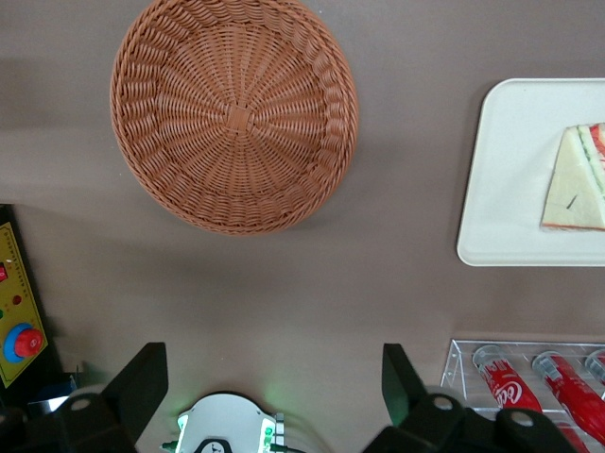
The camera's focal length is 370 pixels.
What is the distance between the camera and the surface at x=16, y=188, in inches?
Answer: The depth is 21 inches.
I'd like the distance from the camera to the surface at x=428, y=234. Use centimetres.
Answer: It's 55 centimetres away.
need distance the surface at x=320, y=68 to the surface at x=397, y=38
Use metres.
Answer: 0.10 metres or so.
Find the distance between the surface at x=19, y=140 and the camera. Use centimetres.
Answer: It's roughly 50 centimetres from the lens.
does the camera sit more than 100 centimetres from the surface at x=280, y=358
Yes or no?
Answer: no
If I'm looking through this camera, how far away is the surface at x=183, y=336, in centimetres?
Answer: Roughly 64 centimetres.
